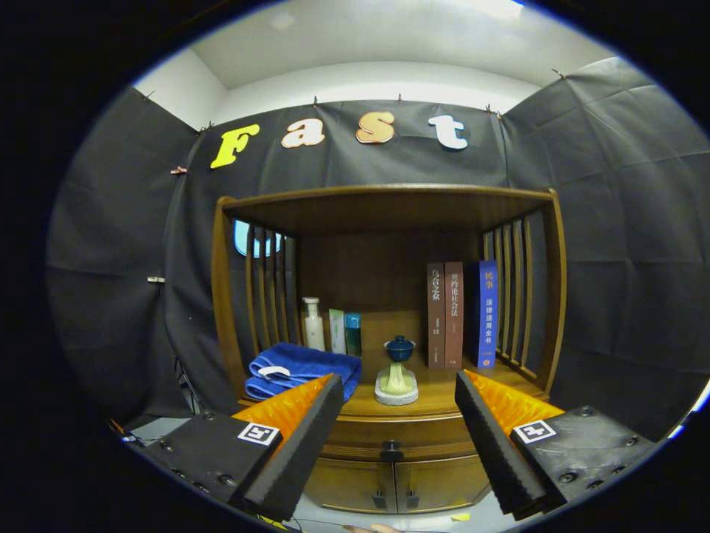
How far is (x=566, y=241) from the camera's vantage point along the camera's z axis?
67.5cm

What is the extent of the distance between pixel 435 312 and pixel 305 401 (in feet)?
1.370

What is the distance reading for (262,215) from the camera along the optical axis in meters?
0.419

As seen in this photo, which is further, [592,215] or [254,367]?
[592,215]

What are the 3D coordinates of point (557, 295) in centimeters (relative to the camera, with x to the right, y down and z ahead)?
(30.1, 4.7, 26.8)

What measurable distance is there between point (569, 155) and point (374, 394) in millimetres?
1173

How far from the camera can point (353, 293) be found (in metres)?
0.671

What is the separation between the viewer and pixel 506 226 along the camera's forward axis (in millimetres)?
469

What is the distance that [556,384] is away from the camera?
0.622 metres

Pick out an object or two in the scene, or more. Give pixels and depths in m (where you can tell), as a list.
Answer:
- wooden cabinet (232, 296)
- white bottle (313, 323): 0.562 m
- stand (399, 369): 0.377 m
- folded blue towel (301, 368): 0.387 m
- countertop (432, 396): 0.345 m

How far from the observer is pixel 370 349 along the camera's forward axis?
63.1 centimetres

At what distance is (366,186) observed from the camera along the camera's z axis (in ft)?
1.077

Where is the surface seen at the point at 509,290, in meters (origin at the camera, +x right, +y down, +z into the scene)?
(0.337, 0.059, 0.451)

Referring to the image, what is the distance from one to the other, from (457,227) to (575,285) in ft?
1.957

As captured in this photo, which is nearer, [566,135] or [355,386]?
[355,386]

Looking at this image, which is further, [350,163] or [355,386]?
[350,163]

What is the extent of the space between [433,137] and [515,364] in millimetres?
1080

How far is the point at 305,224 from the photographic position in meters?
0.521
